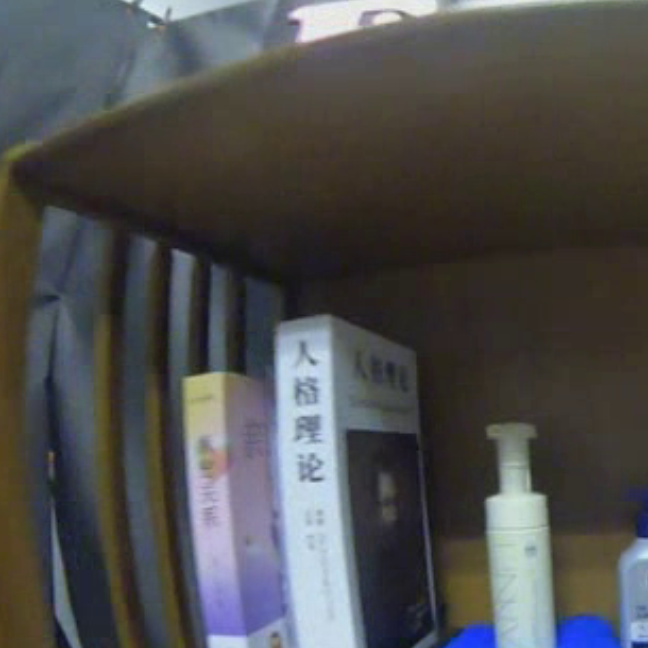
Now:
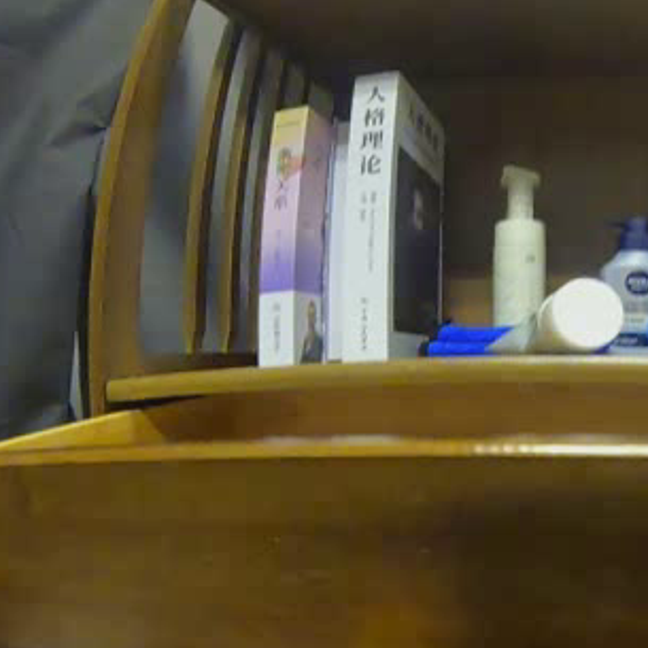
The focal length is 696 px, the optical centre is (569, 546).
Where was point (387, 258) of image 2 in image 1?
[349, 594]
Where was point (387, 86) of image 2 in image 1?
[317, 339]
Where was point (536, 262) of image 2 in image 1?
[539, 553]
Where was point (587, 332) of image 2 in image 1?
out of view
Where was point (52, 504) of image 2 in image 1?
out of view
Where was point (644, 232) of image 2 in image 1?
out of view
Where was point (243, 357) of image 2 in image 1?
out of view
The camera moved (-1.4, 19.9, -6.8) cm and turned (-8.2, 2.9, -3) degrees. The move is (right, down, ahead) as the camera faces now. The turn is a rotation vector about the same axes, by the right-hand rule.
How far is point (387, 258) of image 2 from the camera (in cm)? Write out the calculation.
Match in image 1: (349, 594)
Lens distortion: too large to triangulate
Depth by eye ≈ 42.9 cm
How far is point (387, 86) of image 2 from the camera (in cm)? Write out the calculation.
Match in image 1: (317, 339)
Lens distortion: too large to triangulate
Depth by eye ≈ 38.5 cm
